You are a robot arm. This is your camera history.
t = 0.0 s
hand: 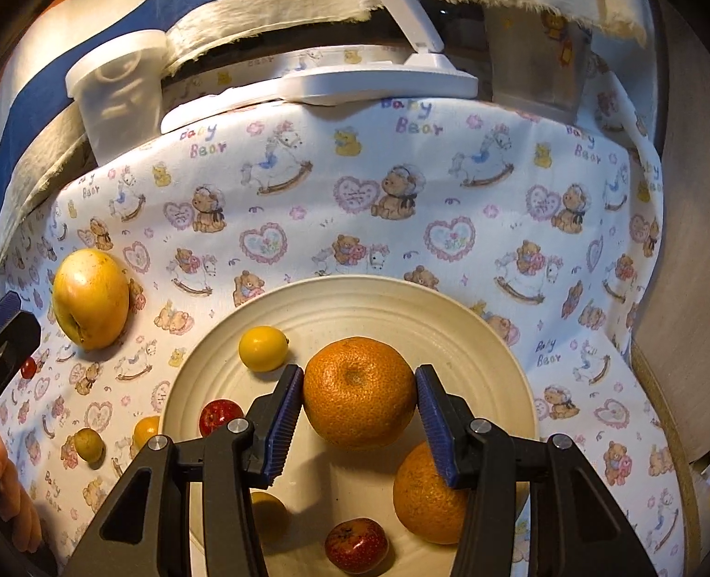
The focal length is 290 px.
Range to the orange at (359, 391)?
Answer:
0.100 metres.
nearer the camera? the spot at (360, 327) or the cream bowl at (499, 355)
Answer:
The cream bowl at (499, 355).
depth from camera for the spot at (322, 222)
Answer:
0.185 metres.
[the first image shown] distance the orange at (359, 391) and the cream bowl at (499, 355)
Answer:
0.091 metres.
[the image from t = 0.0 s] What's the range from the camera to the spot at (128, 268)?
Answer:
0.207 metres.
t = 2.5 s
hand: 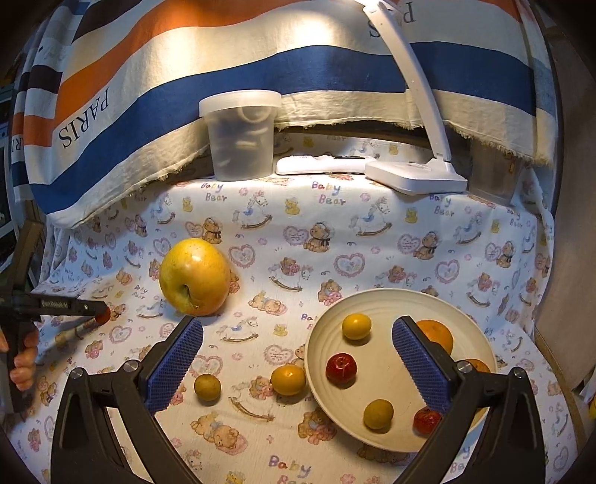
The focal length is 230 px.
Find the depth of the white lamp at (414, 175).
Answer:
0.204 metres.
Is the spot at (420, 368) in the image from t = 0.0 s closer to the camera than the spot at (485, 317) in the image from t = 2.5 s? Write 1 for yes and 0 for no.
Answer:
1
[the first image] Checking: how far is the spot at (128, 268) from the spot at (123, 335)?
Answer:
0.063 metres.
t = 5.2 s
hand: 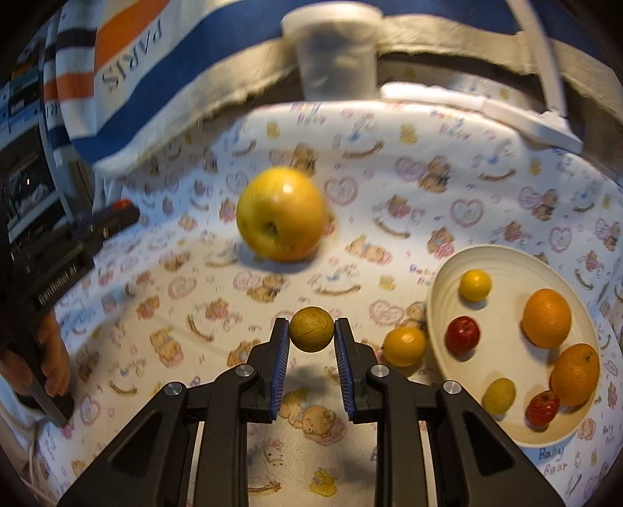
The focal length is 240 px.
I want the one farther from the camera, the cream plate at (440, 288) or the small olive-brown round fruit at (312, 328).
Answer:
The cream plate.
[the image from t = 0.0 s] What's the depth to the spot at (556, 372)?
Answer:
0.184 metres.
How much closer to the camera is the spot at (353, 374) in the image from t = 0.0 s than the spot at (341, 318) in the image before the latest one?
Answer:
0.133 metres.
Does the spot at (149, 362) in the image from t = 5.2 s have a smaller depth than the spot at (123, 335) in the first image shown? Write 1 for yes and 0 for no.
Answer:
1
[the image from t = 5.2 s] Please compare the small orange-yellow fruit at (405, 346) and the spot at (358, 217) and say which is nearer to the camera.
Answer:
The small orange-yellow fruit at (405, 346).
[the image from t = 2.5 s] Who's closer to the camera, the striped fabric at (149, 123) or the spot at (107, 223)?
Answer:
The striped fabric at (149, 123).
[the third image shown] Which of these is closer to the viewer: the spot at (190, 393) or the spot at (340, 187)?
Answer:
The spot at (190, 393).
